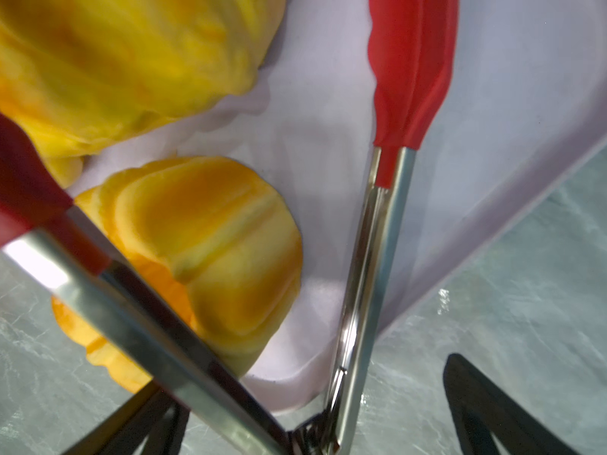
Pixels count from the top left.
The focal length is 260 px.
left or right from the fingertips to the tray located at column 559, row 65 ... right
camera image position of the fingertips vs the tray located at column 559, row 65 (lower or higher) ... lower
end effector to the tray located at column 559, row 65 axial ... 0.041 m
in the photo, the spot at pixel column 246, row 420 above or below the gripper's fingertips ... below
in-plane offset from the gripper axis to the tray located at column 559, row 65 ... 0.083 m right and 0.094 m up
